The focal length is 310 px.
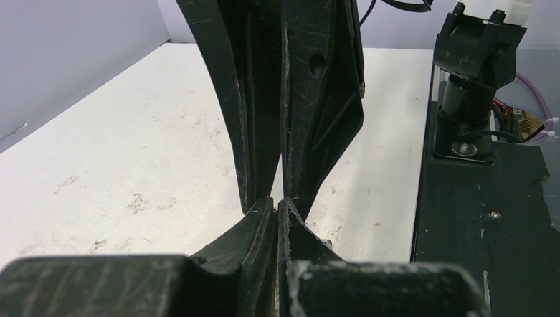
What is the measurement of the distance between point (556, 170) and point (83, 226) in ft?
1.949

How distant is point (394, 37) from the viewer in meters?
0.701

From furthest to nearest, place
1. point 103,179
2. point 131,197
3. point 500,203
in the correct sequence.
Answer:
1. point 103,179
2. point 131,197
3. point 500,203

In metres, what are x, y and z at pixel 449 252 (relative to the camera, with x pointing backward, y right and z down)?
(-0.304, 0.172, 0.094)

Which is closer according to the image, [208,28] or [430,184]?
[208,28]

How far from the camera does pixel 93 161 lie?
0.510 metres

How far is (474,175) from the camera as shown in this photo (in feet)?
1.218

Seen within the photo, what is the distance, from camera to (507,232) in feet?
1.014

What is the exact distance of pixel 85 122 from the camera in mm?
609

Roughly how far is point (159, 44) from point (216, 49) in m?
0.883

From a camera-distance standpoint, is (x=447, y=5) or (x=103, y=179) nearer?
(x=103, y=179)

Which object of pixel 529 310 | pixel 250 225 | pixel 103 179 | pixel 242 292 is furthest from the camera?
pixel 103 179

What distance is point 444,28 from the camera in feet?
1.233

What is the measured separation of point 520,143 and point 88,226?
1.898 feet

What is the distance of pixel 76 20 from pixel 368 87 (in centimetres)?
64.6

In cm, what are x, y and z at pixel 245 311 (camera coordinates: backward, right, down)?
(-6.0, -0.7, 3.0)

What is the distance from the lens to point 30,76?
63.3 centimetres

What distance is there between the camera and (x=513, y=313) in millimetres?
253

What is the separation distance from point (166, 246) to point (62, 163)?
0.291m

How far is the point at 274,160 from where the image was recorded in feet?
0.583

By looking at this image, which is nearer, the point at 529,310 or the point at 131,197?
the point at 529,310

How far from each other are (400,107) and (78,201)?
1.661 ft

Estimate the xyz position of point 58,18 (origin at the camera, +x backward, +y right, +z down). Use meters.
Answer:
(-0.661, -0.462, -0.292)
